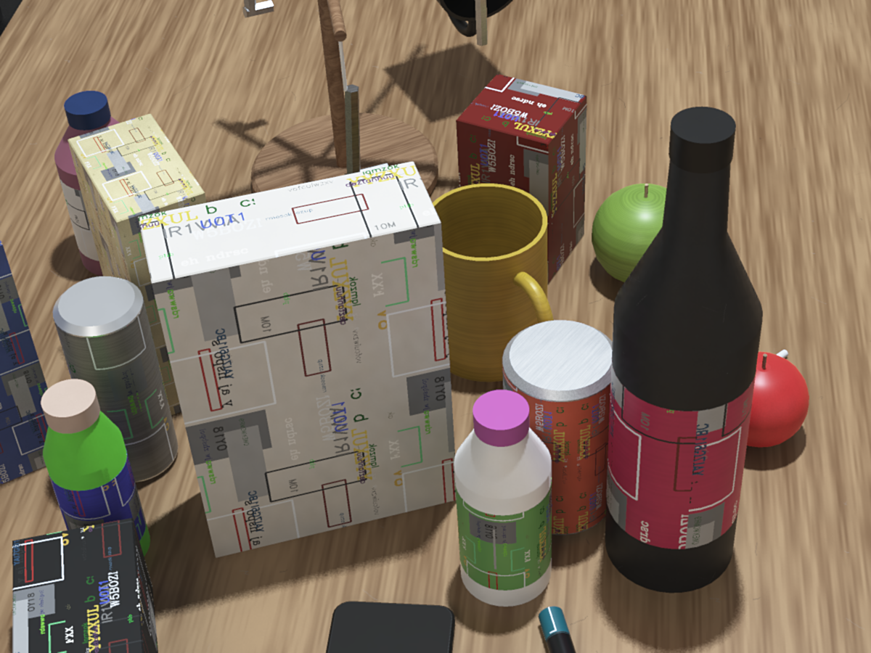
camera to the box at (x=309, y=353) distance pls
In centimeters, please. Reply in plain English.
The z-distance from the camera to the box at (x=309, y=353) is 82.1 centimeters.
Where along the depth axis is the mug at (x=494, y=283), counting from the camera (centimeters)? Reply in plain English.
Seen from the camera, the mug at (x=494, y=283) lies at a depth of 95.1 centimeters.
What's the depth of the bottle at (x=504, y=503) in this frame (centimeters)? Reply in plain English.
From where the picture was taken, the bottle at (x=504, y=503) is about 81.0 centimeters away.
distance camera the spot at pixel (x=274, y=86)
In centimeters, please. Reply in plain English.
Along the camera's viewing axis, the spot at pixel (x=274, y=86) is 129.1 centimeters out.
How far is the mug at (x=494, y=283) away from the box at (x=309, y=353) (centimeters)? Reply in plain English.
A string stretched from the mug at (x=494, y=283) to the box at (x=309, y=353) would measure 17.3 centimeters.
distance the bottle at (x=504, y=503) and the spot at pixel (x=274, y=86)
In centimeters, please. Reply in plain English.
As the crow flies, the bottle at (x=504, y=503) to the spot at pixel (x=274, y=86) is 59.4 centimeters.
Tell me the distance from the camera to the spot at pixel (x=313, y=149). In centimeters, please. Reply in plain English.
By my estimate, the spot at pixel (x=313, y=149) is 119.5 centimeters from the camera.
